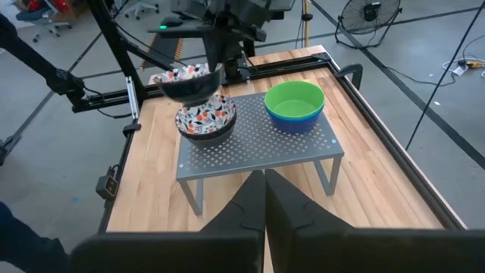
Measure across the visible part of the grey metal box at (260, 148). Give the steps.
Actual span ≈ 32.0 cm
Edges: (177, 161), (337, 138)
Span in the image = √((337 − 177)² + (161 − 138)²) = 162 px
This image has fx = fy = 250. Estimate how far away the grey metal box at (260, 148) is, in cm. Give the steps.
Depth = focal length × actual span / span in the image = 250 × 32.0 / 162 = 49.4 cm
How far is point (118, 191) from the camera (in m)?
0.650
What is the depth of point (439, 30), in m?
2.673
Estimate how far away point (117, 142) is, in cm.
203.9
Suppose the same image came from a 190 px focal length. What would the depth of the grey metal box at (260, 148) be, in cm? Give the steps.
Depth = focal length × actual span / span in the image = 190 × 32.0 / 162 = 37.5 cm
